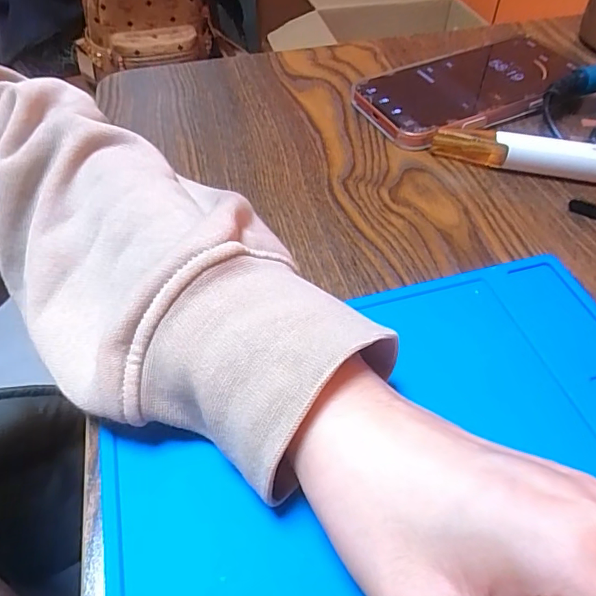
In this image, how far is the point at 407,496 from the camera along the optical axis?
130mm

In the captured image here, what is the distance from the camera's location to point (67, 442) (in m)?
0.412

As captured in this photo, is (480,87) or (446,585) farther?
(480,87)

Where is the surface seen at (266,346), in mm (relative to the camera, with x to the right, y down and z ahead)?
(-10, 16, 156)

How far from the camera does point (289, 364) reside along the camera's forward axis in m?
0.152

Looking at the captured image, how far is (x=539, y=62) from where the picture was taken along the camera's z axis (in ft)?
1.188

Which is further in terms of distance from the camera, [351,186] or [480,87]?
[480,87]

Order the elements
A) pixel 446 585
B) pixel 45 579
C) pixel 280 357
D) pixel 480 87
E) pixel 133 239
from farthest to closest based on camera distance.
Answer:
pixel 45 579 > pixel 480 87 > pixel 133 239 > pixel 280 357 > pixel 446 585

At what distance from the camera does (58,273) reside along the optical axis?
0.684ft

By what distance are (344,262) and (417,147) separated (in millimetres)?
112

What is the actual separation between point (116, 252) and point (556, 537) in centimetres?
17.5

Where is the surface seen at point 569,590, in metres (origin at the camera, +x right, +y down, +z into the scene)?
(0.058, 0.063, 0.105)

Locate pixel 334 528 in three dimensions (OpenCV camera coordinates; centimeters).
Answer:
(1.0, 6.6, 13.9)

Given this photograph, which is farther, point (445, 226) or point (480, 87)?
point (480, 87)

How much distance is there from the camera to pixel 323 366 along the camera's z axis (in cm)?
14.7

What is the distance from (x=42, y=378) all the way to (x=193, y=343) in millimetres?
330

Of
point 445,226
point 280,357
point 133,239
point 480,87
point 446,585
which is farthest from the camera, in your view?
point 480,87

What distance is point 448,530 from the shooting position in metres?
0.122

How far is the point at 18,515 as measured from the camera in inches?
16.11

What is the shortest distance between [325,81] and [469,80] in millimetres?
108

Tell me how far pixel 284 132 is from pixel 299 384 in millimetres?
232

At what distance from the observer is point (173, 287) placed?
167 millimetres

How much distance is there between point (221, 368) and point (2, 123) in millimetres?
166
